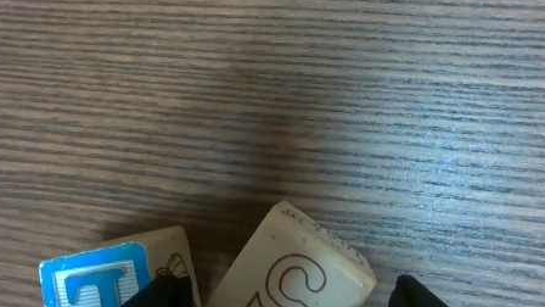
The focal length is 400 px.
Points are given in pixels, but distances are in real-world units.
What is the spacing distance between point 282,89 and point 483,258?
7.9 cm

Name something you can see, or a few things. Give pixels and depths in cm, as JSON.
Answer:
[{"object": "pale cube", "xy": [293, 291], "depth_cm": 9.1}]

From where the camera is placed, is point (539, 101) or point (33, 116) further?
point (33, 116)

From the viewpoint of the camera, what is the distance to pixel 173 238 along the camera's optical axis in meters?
0.12

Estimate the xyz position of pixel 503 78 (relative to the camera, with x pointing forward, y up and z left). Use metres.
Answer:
(0.116, 0.022, -0.068)

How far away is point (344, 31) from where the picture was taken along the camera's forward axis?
0.405ft

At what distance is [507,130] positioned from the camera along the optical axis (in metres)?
0.12

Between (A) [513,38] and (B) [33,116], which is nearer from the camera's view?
(A) [513,38]

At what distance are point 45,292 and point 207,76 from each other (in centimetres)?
7.7

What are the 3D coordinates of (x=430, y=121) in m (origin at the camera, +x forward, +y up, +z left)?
(0.118, 0.010, -0.047)

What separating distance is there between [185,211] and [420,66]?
3.39 inches

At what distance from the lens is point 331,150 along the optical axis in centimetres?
12.2

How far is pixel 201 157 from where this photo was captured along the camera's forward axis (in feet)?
0.42

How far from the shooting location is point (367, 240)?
0.392 ft

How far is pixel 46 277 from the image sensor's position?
101mm

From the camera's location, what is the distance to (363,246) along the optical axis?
0.12m

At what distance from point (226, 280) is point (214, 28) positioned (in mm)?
80
